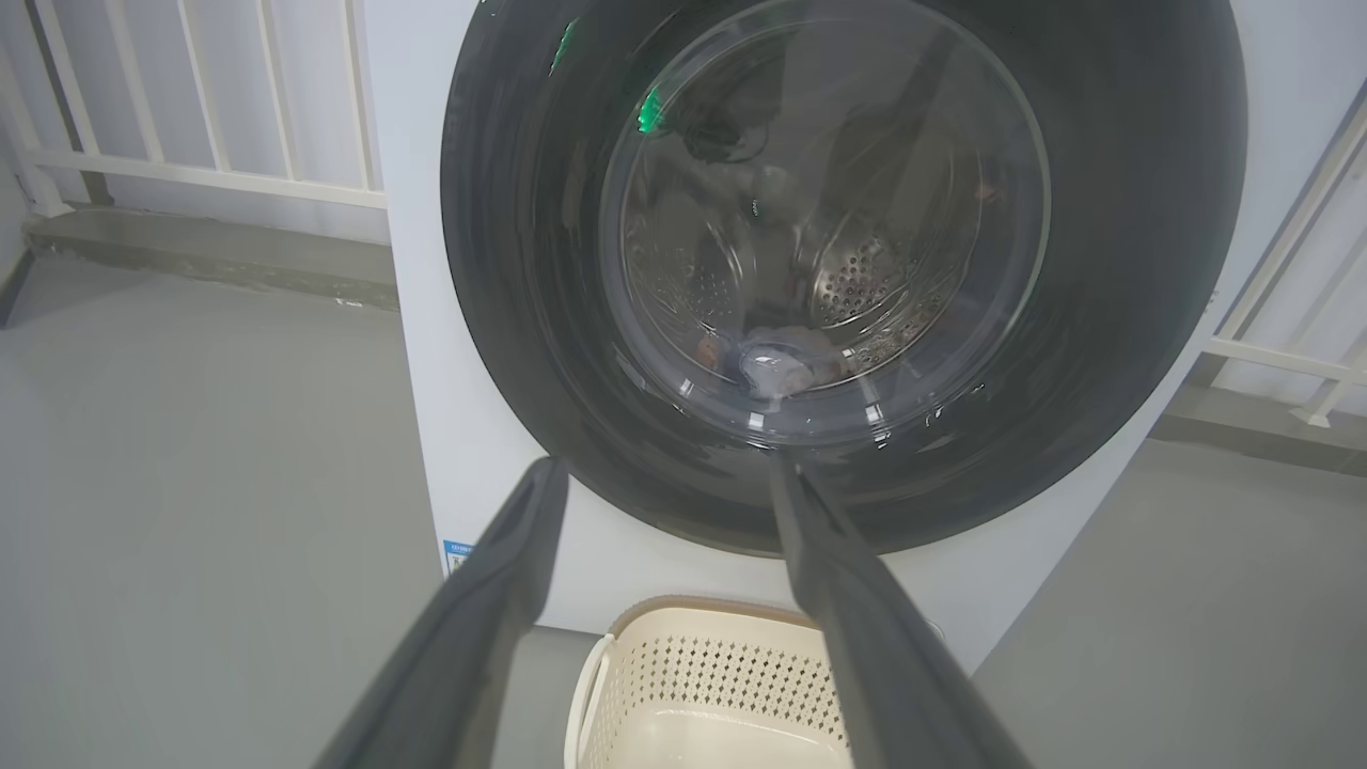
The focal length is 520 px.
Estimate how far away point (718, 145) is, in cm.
35.8
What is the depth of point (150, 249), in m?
1.05
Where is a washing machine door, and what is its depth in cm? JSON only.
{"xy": [533, 267], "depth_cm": 38.3}
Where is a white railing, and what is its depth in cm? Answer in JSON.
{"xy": [215, 127], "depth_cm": 101.5}
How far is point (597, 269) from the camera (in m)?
0.41
